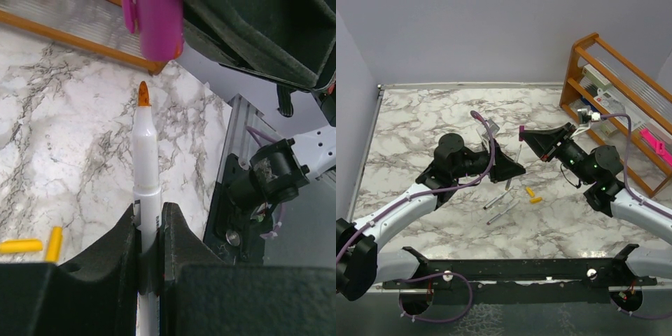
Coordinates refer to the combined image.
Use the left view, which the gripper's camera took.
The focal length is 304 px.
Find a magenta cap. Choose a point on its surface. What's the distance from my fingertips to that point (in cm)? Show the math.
Where the fingertips would meet: at (153, 209), depth ≈ 14.9 cm
Magenta cap: at (155, 24), depth ≈ 7.0 cm
Ahead = object depth - fingertip depth = 7.0 - 14.9 = -7.9 cm
Right of the fingertips ≈ 0.4 cm
Down from the fingertips ≈ -5.3 cm
Total distance = sqrt(ahead^2 + right^2 + down^2) = sqrt((-7.9)^2 + 0.4^2 + (-5.3)^2) = 9.5 cm
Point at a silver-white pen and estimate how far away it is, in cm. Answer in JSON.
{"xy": [146, 161], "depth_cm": 9.6}
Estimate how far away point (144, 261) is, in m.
0.095
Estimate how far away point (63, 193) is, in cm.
37.7
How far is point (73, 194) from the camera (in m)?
0.384
